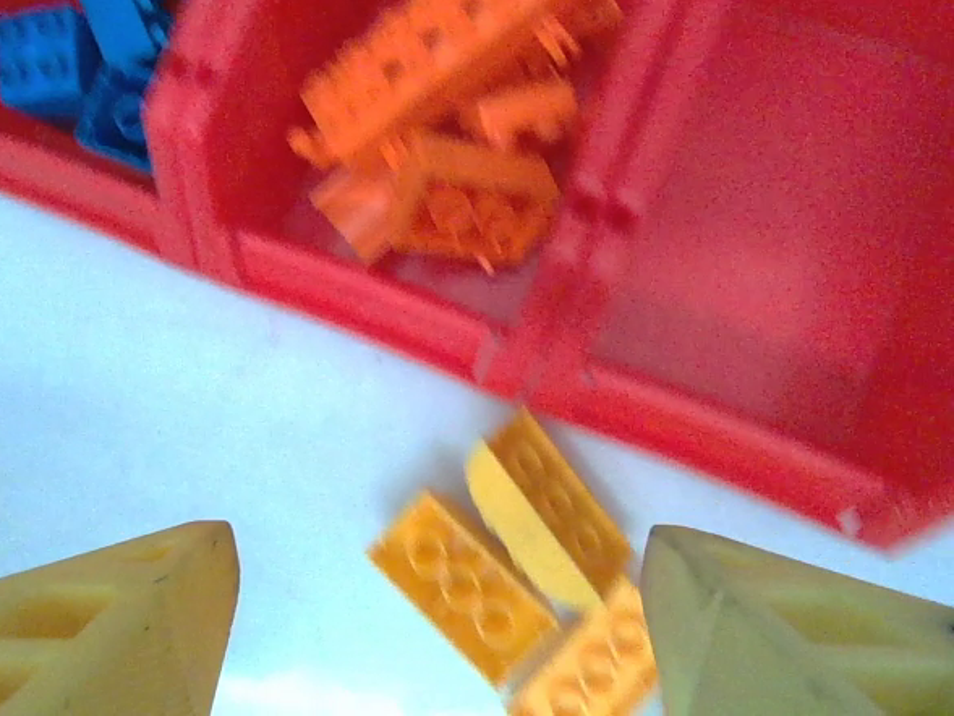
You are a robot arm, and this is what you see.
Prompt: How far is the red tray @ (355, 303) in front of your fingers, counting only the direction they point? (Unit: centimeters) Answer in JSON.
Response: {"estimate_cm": 12.2}

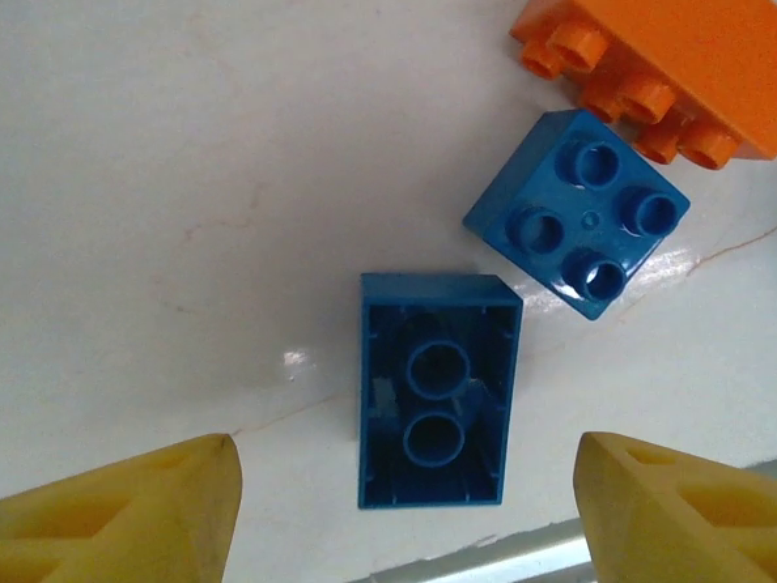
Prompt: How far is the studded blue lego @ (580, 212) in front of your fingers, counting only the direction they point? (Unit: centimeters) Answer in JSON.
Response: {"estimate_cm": 2.8}

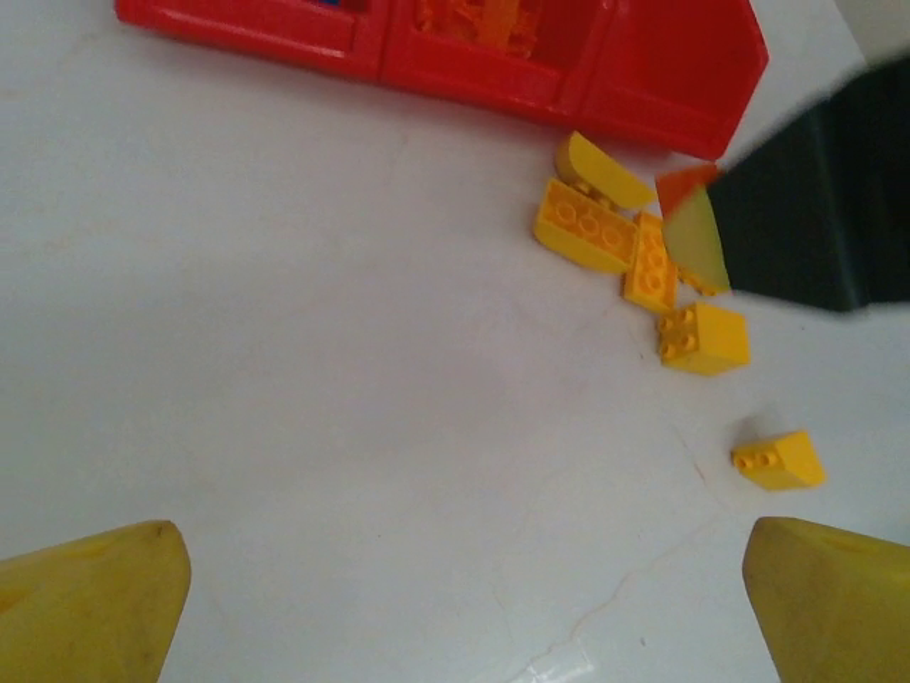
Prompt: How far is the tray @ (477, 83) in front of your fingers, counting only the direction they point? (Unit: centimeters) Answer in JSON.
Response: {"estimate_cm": 27.2}

